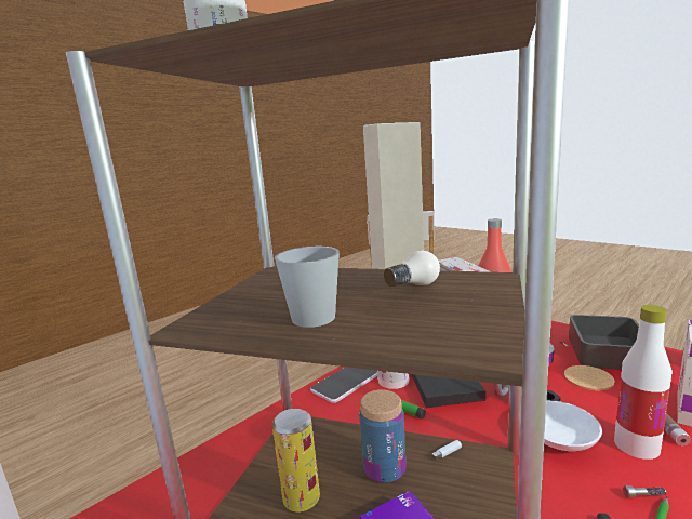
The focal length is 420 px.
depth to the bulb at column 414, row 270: 542 mm
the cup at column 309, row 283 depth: 446 mm
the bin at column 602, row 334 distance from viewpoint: 1000 mm
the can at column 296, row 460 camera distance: 555 mm
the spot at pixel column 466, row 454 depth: 663 mm
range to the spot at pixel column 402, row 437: 613 mm
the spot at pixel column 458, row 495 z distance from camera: 589 mm
